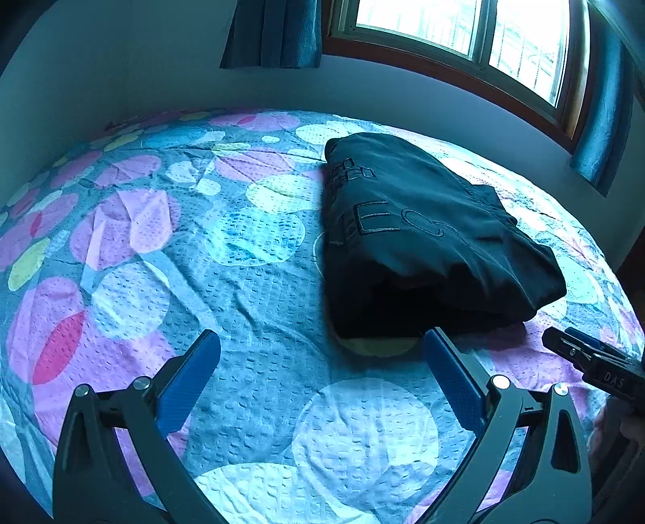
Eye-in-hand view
Would the surface at (436,393) be more than 6 cm from the camera in this shot? Yes.
How far apart, point to point, are the folded black garment seen at (423,238) and the circle-patterned bedspread seen at (241,298) in cm? Number only. 13.8
Estimate the distance that separates the surface at (374,396) and the surface at (436,393). [cm] Number only. 4.6
Which of the circle-patterned bedspread seen at (241,298) and the folded black garment seen at (423,238) is the camera farther from? circle-patterned bedspread
